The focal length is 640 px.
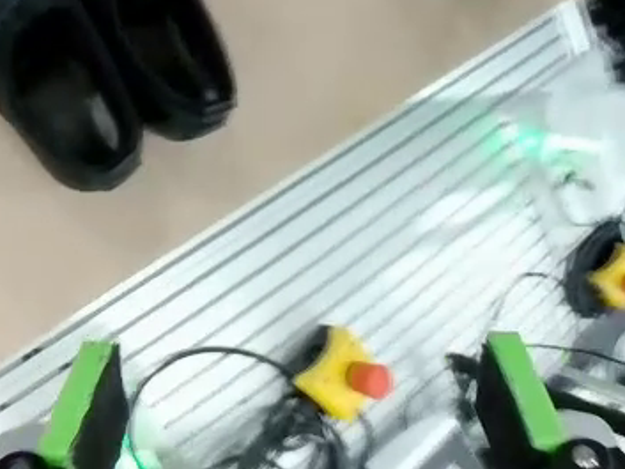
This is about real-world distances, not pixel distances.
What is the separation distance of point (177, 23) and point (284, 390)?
453 mm

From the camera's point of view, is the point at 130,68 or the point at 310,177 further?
the point at 310,177

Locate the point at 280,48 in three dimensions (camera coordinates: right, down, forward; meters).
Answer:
(-0.026, -0.153, 0.513)

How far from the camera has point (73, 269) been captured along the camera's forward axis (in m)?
0.456

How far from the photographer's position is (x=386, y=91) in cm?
57.1

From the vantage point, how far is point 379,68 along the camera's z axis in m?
0.564

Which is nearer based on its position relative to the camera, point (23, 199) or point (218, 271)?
point (23, 199)

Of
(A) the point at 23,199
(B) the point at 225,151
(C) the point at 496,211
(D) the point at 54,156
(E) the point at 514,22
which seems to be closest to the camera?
(D) the point at 54,156

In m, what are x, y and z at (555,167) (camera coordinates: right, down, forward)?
(0.340, -0.090, 0.854)

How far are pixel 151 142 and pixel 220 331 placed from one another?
10.64 inches

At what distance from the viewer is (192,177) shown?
49.3 centimetres

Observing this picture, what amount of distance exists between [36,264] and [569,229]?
0.751 metres

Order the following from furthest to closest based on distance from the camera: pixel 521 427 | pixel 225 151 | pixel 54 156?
pixel 225 151, pixel 54 156, pixel 521 427

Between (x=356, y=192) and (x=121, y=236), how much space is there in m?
0.334

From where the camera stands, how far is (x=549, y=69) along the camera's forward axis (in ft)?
2.862

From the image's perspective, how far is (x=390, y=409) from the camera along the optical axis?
0.806 metres

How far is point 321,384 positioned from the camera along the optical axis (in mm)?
673

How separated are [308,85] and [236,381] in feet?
1.108

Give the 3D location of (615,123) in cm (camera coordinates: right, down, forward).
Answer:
(39.8, -14.0, 77.0)

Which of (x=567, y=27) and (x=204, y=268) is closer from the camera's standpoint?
(x=204, y=268)

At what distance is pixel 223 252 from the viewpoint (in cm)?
66.6

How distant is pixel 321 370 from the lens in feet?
2.221

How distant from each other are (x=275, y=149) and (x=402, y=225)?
29.4 cm
